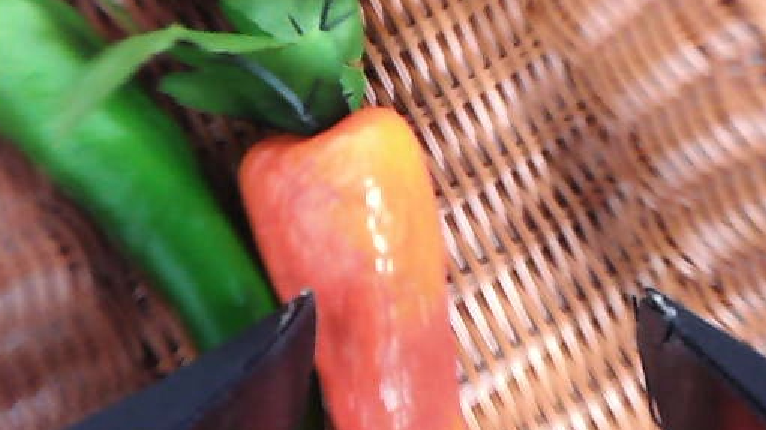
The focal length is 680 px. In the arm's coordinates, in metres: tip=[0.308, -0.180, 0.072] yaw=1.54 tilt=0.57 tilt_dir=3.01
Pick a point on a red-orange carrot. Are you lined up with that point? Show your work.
Red-orange carrot: pixel (365, 312)
Where the gripper would land: (468, 315)
Error right in the image ≈ -0.024 m
Error up in the image ≈ 0.000 m
Image right, in the arm's axes = (cos(yaw), sin(yaw)) = (cos(1.54), sin(1.54)) = (0.031, 1.000)
Image up, in the arm's axes = (-sin(yaw), cos(yaw)) = (-1.000, 0.031)
Move = error right * image right + error up * image up = -0.024 * (0.031, 1.000) + 0.000 * (-1.000, 0.031) = (-0.001, -0.024) m
Target = tip + move = (0.308, -0.180) + (-0.001, -0.024) = (0.307, -0.204) m
Length of the move = sqrt((-0.001)^2 + (-0.024)^2) = 0.024 m
Lined up (within 0.02 m)? 0.024 >= 0.02, so no
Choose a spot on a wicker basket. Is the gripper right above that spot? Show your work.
Wicker basket: pixel (616, 116)
Where the gripper would land: (468, 315)
Error right in the image ≈ 0.040 m
Error up in the image ≈ 0.053 m
Image right, in the arm's axes = (cos(yaw), sin(yaw)) = (cos(1.54), sin(1.54)) = (0.031, 1.000)
Image up, in the arm's axes = (-sin(yaw), cos(yaw)) = (-1.000, 0.031)
Move = error right * image right + error up * image up = 0.040 * (0.031, 1.000) + 0.053 * (-1.000, 0.031) = (-0.052, 0.042) m
Target = tip + move = (0.308, -0.180) + (-0.052, 0.042) = (0.256, -0.138) m
Length of the move = sqrt((-0.052)^2 + 0.042^2) = 0.067 m
Lined up (within 0.02 m)? 0.067 >= 0.02, so no
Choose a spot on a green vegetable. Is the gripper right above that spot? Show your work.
Green vegetable: pixel (122, 176)
Where the gripper would land: (468, 315)
Error right in the image ≈ -0.077 m
Error up in the image ≈ 0.030 m
Image right, in the arm's axes = (cos(yaw), sin(yaw)) = (cos(1.54), sin(1.54)) = (0.031, 1.000)
Image up, in the arm's axes = (-sin(yaw), cos(yaw)) = (-1.000, 0.031)
Move = error right * image right + error up * image up = -0.077 * (0.031, 1.000) + 0.030 * (-1.000, 0.031) = (-0.032, -0.076) m
Target = tip + move = (0.308, -0.180) + (-0.032, -0.076) = (0.276, -0.256) m
Length of the move = sqrt((-0.032)^2 + (-0.076)^2) = 0.082 m
Lined up (within 0.02 m)? 0.082 >= 0.02, so no
